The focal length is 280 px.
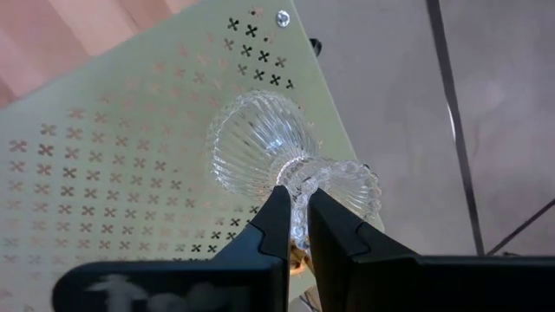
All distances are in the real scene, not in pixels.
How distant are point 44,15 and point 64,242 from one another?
0.21 m

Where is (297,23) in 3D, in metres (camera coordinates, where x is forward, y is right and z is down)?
(0.172, 0.013, -0.080)

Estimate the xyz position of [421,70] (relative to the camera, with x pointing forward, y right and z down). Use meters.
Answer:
(1.489, 0.769, -0.443)

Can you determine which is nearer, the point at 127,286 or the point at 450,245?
the point at 127,286

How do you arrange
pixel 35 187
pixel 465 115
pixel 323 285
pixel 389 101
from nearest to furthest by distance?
pixel 323 285
pixel 35 187
pixel 389 101
pixel 465 115

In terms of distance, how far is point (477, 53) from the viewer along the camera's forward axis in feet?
5.20

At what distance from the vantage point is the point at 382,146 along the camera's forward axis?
1552 millimetres

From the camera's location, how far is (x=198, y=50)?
15.7 cm

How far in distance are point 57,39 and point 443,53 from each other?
172.1 centimetres

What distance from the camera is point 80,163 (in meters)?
0.15

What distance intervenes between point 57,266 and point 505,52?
7.246 ft

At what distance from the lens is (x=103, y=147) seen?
6.16 inches

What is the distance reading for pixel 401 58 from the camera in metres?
1.42

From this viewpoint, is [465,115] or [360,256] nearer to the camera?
[360,256]

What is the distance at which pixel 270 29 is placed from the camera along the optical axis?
0.17 metres

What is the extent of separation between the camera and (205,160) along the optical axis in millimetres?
180

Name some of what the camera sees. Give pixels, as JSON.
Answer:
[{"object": "clear glass holder", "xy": [260, 147]}]

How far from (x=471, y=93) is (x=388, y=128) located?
0.61 m
